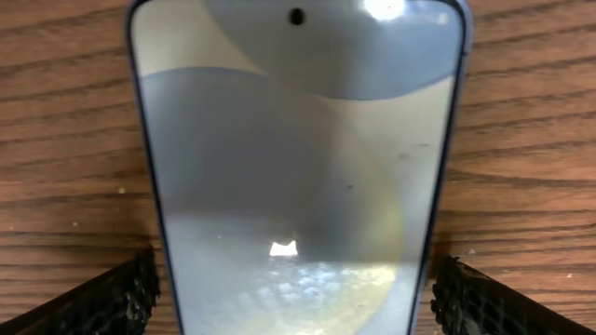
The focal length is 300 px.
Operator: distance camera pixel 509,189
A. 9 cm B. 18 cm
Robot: A
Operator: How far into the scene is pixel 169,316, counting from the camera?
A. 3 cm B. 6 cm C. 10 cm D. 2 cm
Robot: C
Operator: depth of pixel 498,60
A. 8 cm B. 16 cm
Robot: A
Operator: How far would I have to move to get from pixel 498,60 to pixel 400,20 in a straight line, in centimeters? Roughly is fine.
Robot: 3 cm
